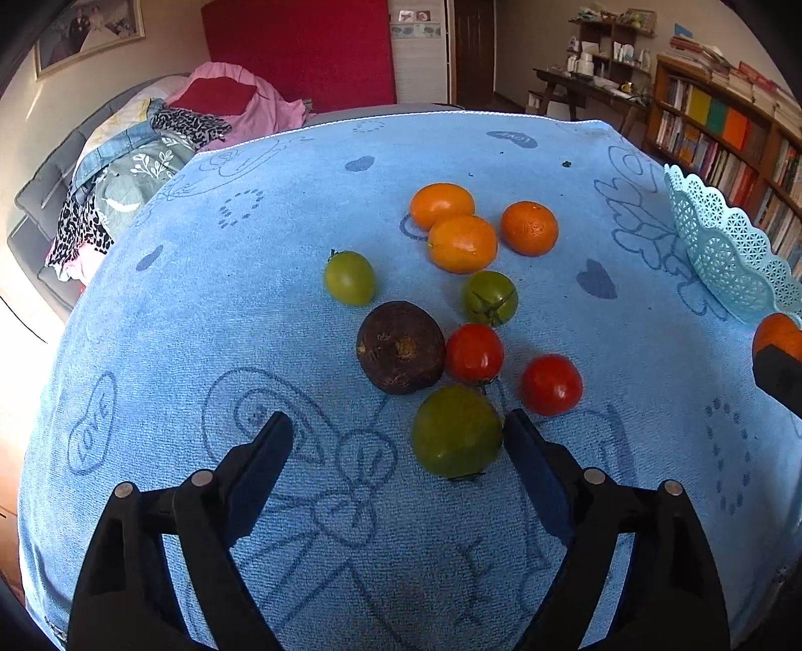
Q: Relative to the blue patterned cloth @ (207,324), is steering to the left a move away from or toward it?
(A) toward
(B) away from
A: A
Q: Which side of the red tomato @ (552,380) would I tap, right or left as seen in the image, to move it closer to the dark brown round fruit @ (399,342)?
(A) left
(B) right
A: B
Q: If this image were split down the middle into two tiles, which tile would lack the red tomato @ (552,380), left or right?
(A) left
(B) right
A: A
